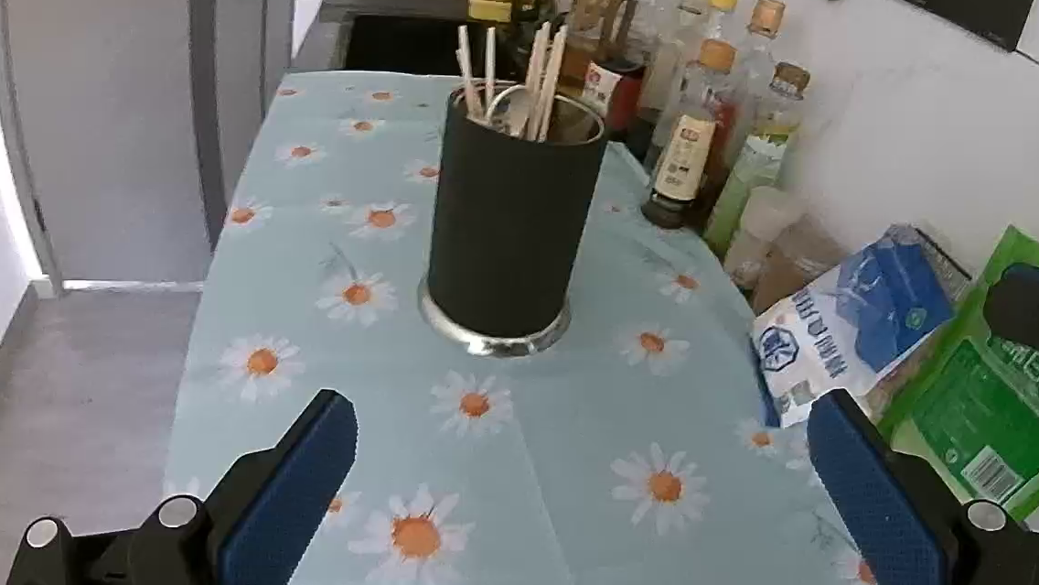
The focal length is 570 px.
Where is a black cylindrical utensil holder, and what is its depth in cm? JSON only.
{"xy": [513, 232], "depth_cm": 35.2}
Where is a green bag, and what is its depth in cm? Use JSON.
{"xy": [1005, 406], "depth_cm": 28.7}
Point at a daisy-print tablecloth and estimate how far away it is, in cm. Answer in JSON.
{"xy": [530, 507], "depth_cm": 30.2}
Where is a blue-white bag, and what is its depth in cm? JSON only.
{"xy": [850, 333], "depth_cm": 40.6}
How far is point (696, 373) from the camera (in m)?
0.43
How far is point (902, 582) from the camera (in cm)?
6.7
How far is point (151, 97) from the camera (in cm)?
107.7
